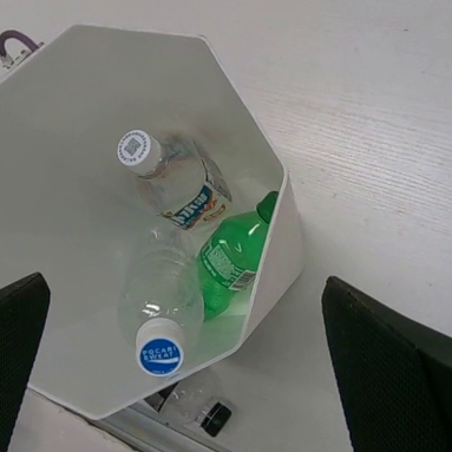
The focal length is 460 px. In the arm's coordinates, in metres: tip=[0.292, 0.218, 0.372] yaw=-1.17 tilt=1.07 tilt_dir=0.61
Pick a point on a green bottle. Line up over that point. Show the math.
Green bottle: at (230, 254)
Going straight down, the gripper lands at: (255, 288)
Offset right in the picture ≈ -0.059 m
Offset up in the picture ≈ 0.032 m
Picture right, in the arm's axes = (cos(yaw), sin(yaw)) = (cos(-1.17), sin(-1.17)) = (0.390, -0.921)
Picture up, in the arm's axes = (-sin(yaw), cos(yaw)) = (0.921, 0.390)
Move = offset right · picture right + offset up · picture up = -0.059 · (0.390, -0.921) + 0.032 · (0.921, 0.390) = (0.006, 0.067) m
New position = tip + move = (0.292, 0.218) + (0.006, 0.067) = (0.298, 0.285) m
Length of the move = √(0.006² + 0.067²) = 0.067 m
Lined up before the move (within 0.02 m)? 0.067 ≥ 0.02, so no
